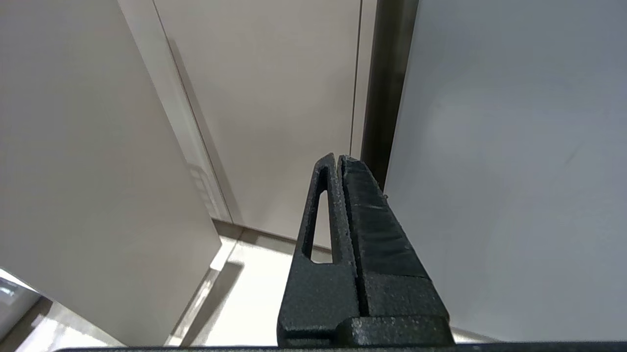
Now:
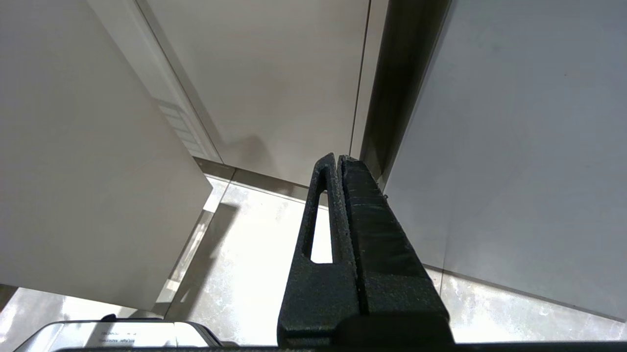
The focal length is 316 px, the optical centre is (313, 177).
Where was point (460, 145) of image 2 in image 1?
[430, 187]
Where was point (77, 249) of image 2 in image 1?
[106, 280]
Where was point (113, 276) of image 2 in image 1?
[128, 315]
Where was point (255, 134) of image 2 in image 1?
[264, 192]
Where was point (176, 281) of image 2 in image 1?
[179, 338]
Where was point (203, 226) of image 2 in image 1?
[208, 283]
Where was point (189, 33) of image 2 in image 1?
[220, 108]
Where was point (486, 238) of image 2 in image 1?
[469, 280]
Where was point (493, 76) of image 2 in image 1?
[442, 130]
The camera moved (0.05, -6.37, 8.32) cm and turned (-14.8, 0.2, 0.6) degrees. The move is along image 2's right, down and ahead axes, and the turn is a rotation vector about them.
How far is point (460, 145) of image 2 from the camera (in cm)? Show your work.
Same point in image 1: (430, 187)
Lens distortion: small
Corrected for the turn = (430, 187) rotated by (14.8, -0.2, -0.6) degrees = (431, 103)
Shift in y = 103 - 145 = -42 px
Pixels from centre = 103 - 177 = -74 px
Depth = (focal length * move down - pixels from centre * move ahead) / shift = (316 * (-6.37) - (-74) * 8.32) / (-42) = (-2012.92 - (-615.68)) / (-42) = -1397.24 / (-42) = 33.3 cm
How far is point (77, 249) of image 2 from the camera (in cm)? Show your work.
Same point in image 1: (106, 280)
Lens distortion: small
Corrected for the turn = (106, 280) rotated by (14.8, -0.2, -0.6) degrees = (115, 197)
Shift in y = 197 - 249 = -52 px
Pixels from centre = 197 - 177 = 20 px
Depth = (focal length * move down - pixels from centre * move ahead) / shift = (316 * (-6.37) - 20 * 8.32) / (-52) = (-2012.92 - 166.4) / (-52) = -2179.32 / (-52) = 41.9 cm
